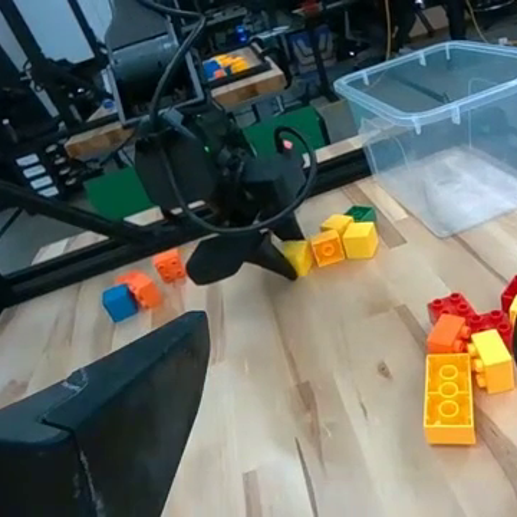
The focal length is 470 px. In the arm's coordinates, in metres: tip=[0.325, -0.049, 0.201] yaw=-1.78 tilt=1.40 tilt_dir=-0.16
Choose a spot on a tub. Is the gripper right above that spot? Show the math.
Tub: at (463, 111)
Going straight down, the gripper lands: below the picture
Offset right in the picture ≈ 0.101 m
Offset up in the picture ≈ 0.350 m
Picture right, in the arm's axes = (cos(yaw), sin(yaw)) = (cos(-1.78), sin(-1.78)) = (-0.208, -0.978)
Picture up, in the arm's axes = (-sin(yaw), cos(yaw)) = (0.978, -0.208)
Move = offset right × picture right + offset up × picture up = 0.101 × (-0.208, -0.978) + 0.350 × (0.978, -0.208) = (0.321, -0.172) m
Target = tip + move = (0.325, -0.049) + (0.321, -0.172) = (0.646, -0.221) m
Distance to move = √(0.321² + (-0.172)²) = 0.364 m
Lined up (within 0.02 m)? 0.364 ≥ 0.02, so no
